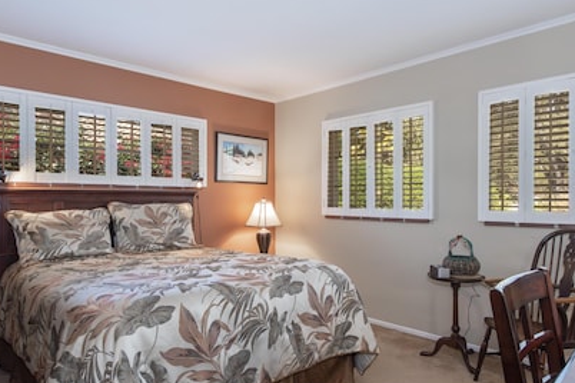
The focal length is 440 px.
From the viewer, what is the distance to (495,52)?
134 inches

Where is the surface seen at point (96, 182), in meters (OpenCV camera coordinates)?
(-1.60, -0.07, 3.70)

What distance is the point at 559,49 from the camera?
3099 mm

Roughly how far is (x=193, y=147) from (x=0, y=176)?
5.61 feet

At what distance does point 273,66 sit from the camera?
405 cm

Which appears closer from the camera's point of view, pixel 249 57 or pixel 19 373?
pixel 19 373

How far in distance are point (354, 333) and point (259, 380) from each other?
728 mm

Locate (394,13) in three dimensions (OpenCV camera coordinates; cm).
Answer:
(71, -117, 300)

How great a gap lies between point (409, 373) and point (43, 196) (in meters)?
3.00

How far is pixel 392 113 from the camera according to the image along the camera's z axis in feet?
13.2

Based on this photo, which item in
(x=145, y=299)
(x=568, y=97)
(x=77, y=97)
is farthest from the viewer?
(x=77, y=97)

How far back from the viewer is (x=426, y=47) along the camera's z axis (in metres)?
3.61

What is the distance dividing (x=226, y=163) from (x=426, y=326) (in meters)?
2.55

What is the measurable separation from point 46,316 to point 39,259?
105 cm

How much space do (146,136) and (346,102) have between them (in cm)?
195

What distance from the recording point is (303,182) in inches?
190

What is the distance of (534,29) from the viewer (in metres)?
3.20

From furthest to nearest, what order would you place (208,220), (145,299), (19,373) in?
(208,220), (19,373), (145,299)

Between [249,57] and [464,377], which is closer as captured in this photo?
[464,377]

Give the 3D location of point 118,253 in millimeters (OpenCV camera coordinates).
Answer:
(-1268, 472, 3260)

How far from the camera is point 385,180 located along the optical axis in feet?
13.3

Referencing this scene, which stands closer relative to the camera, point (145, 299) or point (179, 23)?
point (145, 299)

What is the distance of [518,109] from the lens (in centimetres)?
325
